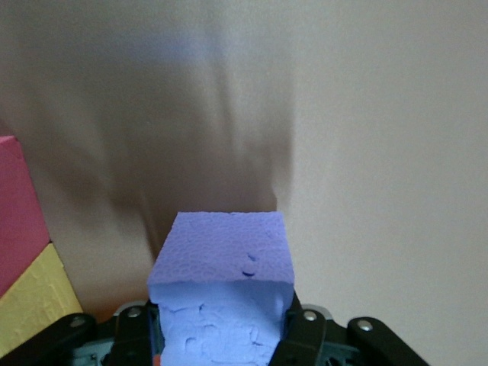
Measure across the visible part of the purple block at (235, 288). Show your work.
True size ≈ 5.5 cm
Opposite edges: (149, 288), (293, 288)
Apparent size = 293 - 149 = 144 px
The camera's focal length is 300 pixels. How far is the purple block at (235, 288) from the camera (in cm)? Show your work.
Distance = focal length * true size / apparent size = 300 * 5.5 / 144 = 11.5 cm
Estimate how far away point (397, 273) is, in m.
0.21
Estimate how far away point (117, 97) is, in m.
0.14
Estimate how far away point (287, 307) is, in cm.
11.6
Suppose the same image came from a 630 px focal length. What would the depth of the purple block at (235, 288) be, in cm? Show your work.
Distance = focal length * true size / apparent size = 630 * 5.5 / 144 = 24.1 cm
